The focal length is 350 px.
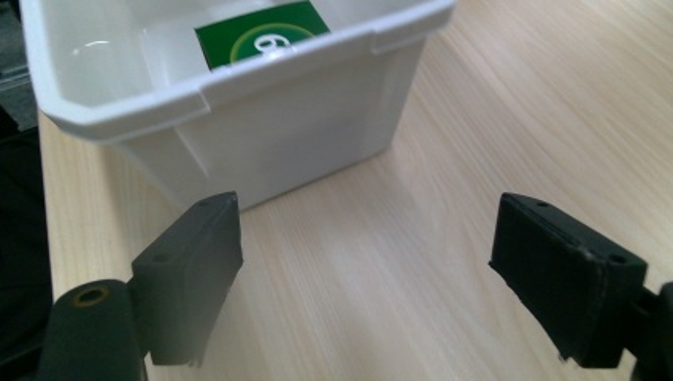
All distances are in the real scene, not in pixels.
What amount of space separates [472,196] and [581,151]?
0.098 meters

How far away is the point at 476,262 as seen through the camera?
0.732ft

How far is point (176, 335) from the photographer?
0.068 metres

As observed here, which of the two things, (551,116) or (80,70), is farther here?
(551,116)

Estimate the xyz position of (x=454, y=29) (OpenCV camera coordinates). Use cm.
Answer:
(11.1, -15.0, 32.0)

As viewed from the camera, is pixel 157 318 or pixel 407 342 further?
pixel 407 342

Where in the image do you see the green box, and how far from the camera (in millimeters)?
(262, 37), 202 millimeters

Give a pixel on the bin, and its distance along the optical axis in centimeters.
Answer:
(262,119), 15.8 centimeters

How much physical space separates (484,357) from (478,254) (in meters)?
0.062

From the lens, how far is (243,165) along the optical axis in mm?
184

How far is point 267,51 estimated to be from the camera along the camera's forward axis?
197mm

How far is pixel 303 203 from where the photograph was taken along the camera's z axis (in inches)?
9.51

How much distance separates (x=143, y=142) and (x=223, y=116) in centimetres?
3.2

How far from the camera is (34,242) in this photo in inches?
11.45

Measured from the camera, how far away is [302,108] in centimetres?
16.5

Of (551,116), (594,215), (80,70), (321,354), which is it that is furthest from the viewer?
(551,116)

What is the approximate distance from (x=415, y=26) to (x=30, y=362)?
343 millimetres

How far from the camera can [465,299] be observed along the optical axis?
8.39 inches

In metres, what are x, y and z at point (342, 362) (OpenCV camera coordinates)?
(0.004, 0.099, 0.198)
